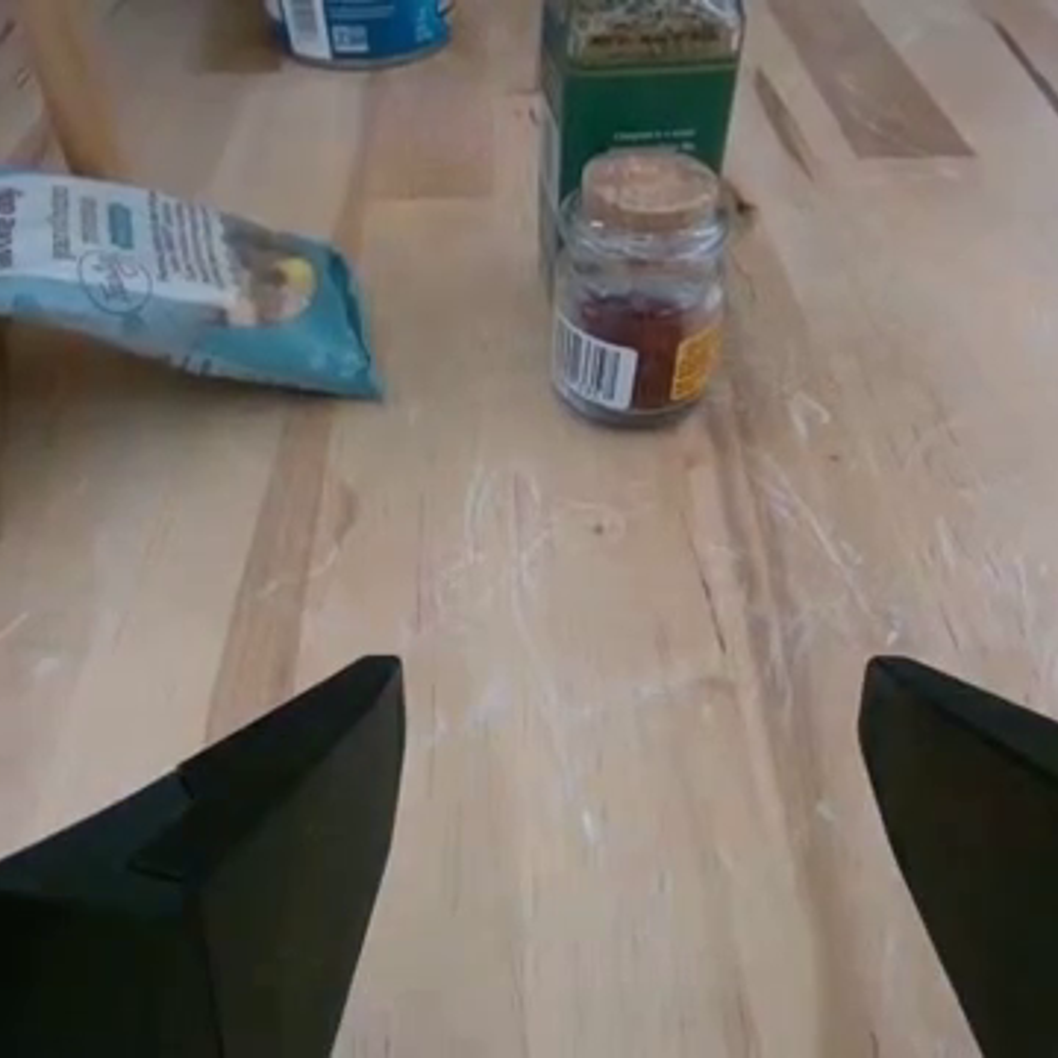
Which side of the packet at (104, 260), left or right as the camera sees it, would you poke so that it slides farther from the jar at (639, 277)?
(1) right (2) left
(1) right
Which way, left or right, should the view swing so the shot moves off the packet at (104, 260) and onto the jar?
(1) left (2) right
(2) right
